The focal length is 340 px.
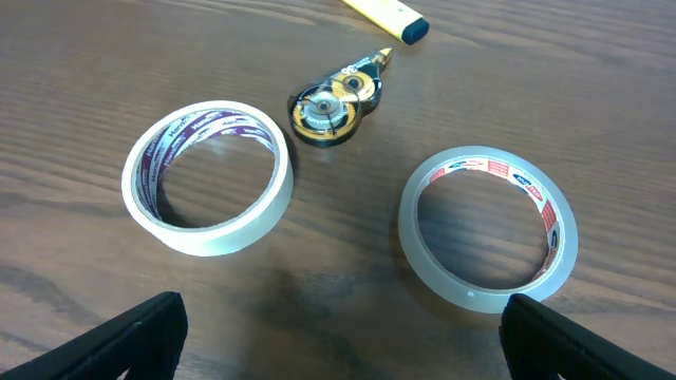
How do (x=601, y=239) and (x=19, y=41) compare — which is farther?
(x=19, y=41)

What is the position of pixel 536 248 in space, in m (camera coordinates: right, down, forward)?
(0.106, 0.032, 0.186)

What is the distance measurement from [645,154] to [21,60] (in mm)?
449

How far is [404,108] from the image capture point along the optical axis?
23.4cm

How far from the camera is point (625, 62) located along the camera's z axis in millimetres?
253

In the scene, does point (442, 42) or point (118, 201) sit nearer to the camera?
point (118, 201)

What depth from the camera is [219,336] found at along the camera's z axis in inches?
6.56

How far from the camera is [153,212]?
0.614 ft

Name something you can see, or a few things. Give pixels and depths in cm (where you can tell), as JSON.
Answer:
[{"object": "white roll", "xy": [206, 173], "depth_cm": 21.1}, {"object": "clear roll", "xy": [488, 228]}, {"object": "black-and-gold correction-tape dispenser", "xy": [337, 103], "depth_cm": 22.1}, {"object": "yellow highlighter", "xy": [386, 13]}]

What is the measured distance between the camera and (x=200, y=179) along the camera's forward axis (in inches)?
8.23

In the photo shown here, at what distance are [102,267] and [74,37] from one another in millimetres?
209

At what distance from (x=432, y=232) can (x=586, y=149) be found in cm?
12.0

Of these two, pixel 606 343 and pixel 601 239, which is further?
pixel 601 239

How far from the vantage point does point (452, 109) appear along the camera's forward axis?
23.3 cm

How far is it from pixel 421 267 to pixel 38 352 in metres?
0.192

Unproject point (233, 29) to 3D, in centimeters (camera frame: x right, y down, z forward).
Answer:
(-8.7, -13.1, 27.7)

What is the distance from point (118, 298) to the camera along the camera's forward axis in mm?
176

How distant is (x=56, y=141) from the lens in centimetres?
22.5
